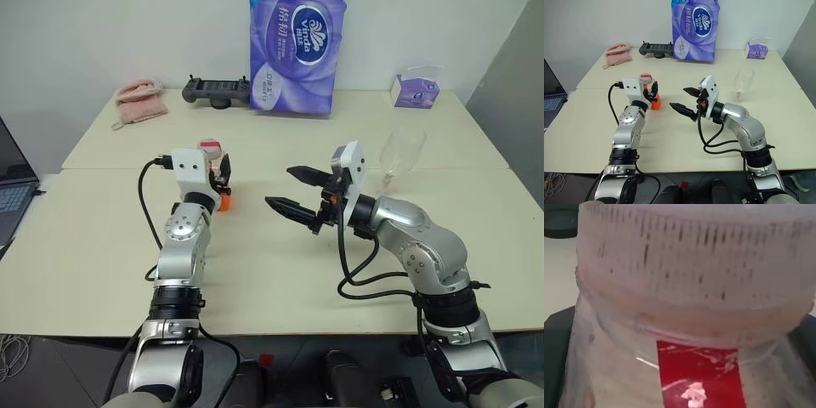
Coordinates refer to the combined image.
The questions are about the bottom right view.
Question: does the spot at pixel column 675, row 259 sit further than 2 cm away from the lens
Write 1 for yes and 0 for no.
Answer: 1

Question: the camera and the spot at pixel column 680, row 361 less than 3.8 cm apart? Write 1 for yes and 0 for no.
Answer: 0

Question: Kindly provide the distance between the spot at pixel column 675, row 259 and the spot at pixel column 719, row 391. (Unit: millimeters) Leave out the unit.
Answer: 22

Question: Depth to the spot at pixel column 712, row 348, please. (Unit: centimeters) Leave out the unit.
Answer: 6.4

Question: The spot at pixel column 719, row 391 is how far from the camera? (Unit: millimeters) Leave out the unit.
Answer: 63

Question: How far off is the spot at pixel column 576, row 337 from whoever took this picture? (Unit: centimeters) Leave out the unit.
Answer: 6.9

